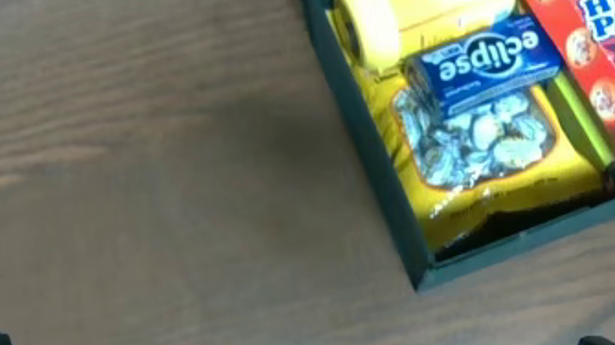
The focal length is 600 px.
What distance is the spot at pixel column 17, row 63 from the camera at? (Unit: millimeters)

About 426 millimeters

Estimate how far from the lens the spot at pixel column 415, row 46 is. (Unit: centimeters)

About 33.3 centimeters

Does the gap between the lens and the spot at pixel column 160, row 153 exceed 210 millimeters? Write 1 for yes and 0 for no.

1

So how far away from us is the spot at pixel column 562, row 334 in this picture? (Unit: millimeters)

About 333 millimeters

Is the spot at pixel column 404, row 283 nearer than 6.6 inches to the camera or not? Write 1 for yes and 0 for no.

0

